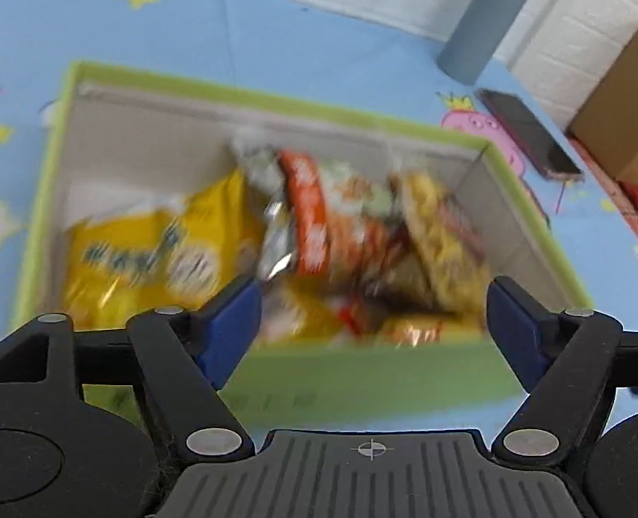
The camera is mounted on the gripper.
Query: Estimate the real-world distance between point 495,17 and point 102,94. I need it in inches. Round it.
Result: About 19 inches.
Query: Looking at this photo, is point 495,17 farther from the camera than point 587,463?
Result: Yes
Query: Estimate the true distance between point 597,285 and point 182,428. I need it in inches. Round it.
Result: Estimated: 19 inches.
